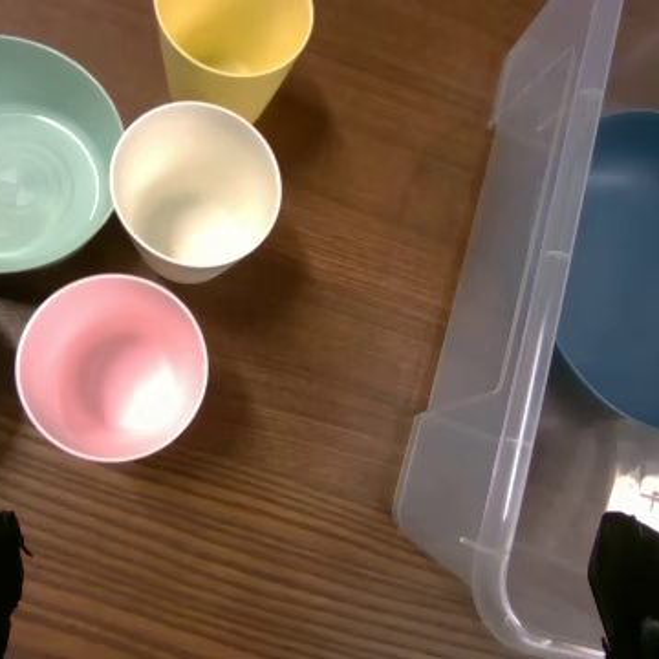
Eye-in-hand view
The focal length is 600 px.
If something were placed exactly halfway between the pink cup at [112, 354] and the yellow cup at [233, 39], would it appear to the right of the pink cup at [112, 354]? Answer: yes
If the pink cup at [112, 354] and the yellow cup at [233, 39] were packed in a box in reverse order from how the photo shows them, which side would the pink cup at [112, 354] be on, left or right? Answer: right
